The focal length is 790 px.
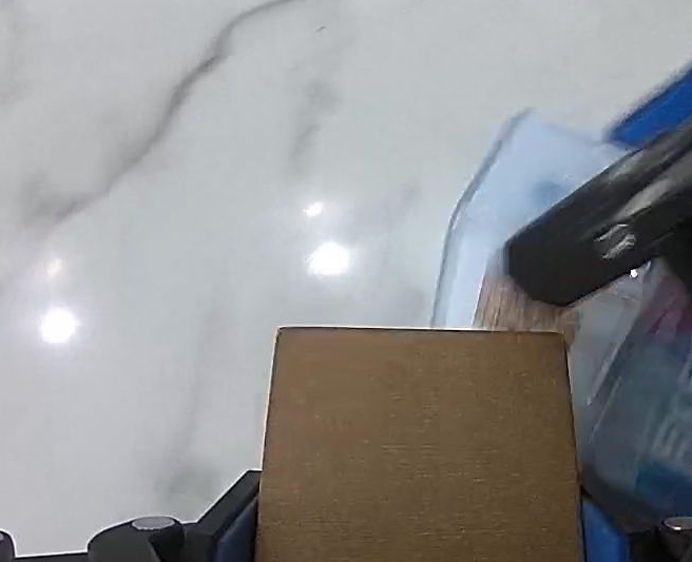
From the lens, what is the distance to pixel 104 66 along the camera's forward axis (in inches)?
10.56

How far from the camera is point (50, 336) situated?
0.657ft

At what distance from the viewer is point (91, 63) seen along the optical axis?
0.270m

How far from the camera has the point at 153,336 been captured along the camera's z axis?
200mm

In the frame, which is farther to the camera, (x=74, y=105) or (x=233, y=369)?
(x=74, y=105)

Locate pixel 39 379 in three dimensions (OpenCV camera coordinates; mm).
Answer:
(-80, 25, 192)

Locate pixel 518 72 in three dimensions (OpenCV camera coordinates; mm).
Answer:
(60, -74, 267)

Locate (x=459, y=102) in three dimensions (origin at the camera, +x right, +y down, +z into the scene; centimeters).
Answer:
(3.7, -6.0, 25.6)

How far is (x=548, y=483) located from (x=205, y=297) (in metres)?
0.115

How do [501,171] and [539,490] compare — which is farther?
[501,171]

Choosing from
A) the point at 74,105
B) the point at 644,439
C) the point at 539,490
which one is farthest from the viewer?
the point at 74,105

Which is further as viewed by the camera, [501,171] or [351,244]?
[351,244]

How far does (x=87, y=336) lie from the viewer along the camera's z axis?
20.0 centimetres

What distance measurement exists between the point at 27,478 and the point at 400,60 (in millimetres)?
183

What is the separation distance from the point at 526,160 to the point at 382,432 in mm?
79

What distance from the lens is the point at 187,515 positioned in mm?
172

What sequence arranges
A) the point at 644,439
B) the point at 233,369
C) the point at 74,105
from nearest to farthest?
the point at 644,439
the point at 233,369
the point at 74,105

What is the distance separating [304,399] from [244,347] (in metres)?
0.067

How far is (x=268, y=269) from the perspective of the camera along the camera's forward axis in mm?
214

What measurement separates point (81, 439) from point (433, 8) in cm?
20.4

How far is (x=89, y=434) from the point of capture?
18.3 cm

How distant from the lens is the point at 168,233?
0.221 m

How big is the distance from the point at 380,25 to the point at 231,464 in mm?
176
